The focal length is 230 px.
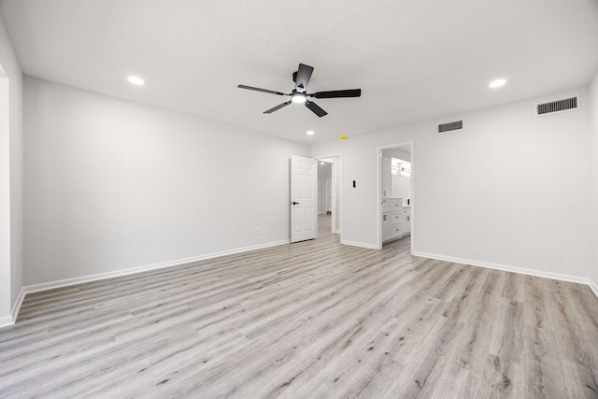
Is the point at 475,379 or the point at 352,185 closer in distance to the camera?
the point at 475,379

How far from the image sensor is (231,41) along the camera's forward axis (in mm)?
2180

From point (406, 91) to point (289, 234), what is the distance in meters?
3.96

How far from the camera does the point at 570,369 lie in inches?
60.3

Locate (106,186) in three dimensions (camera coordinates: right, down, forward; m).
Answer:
(-2.77, -0.19, 3.33)

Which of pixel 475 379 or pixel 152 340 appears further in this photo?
pixel 152 340

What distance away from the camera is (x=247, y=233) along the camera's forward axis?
4.96 metres

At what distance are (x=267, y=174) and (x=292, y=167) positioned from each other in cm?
74

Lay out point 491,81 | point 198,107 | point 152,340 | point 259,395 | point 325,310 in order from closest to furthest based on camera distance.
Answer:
1. point 259,395
2. point 152,340
3. point 325,310
4. point 491,81
5. point 198,107

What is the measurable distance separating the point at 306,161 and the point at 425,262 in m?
3.56

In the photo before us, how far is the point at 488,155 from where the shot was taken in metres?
3.75

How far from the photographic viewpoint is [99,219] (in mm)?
3275

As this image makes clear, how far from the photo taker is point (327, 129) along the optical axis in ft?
16.2

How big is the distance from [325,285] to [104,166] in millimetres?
3525

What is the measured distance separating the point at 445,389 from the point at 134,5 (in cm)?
343

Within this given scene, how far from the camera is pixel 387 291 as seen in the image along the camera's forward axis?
283 centimetres

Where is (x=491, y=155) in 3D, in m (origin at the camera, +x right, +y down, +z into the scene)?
(3.09, -0.71, 3.72)

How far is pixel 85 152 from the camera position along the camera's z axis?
3.17m

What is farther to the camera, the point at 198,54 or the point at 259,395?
the point at 198,54

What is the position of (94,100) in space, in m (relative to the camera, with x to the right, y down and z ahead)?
(-2.87, -1.39, 3.24)

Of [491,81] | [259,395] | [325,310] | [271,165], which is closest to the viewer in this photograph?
[259,395]

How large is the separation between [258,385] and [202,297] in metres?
1.52

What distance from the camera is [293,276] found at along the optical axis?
3373 mm
